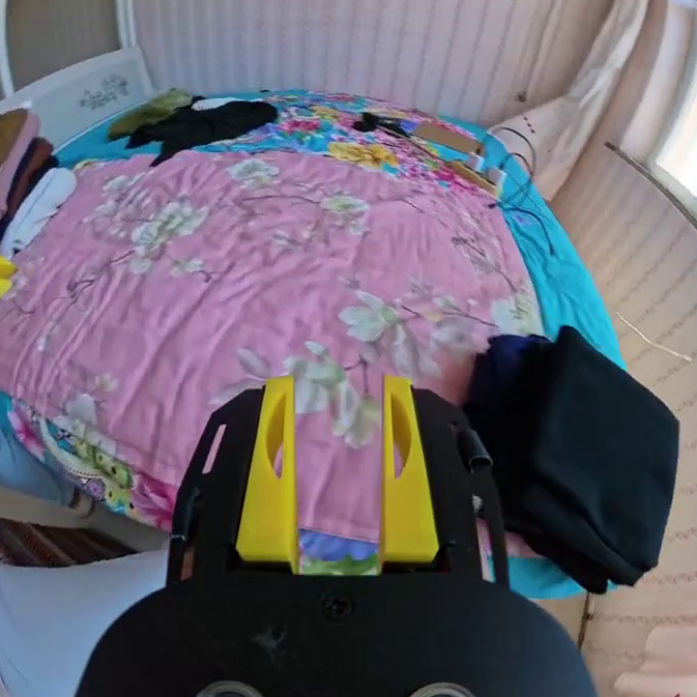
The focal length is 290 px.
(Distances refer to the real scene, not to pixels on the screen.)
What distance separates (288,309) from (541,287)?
453mm

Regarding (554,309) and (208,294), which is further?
(554,309)

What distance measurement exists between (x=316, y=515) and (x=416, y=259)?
1.299ft

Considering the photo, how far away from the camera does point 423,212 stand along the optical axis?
53.6 cm

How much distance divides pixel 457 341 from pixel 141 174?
2.677 feet

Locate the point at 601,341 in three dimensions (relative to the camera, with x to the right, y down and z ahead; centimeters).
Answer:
(46.8, -2.6, 42.2)

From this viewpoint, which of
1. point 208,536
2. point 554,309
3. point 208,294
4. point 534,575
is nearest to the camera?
point 208,536

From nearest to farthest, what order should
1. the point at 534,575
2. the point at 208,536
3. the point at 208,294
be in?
1. the point at 208,536
2. the point at 534,575
3. the point at 208,294

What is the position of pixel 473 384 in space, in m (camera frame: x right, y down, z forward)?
(0.132, 0.036, 0.289)

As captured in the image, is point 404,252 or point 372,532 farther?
point 404,252

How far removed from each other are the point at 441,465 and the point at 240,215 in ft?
1.722

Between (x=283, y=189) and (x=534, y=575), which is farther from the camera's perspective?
(x=283, y=189)

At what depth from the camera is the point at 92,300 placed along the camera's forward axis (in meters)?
0.343

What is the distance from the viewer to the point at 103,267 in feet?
1.252

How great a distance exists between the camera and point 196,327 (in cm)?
32.6

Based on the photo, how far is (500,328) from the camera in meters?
0.388

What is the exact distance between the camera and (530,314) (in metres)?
0.420

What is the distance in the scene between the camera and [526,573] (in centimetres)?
22.1

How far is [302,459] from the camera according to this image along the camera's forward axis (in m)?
0.267

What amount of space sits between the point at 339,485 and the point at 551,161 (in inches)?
65.49

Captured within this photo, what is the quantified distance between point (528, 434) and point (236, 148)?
891 mm

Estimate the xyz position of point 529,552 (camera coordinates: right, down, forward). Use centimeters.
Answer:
(19.7, 21.0, 22.5)

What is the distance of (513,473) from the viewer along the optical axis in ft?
0.716
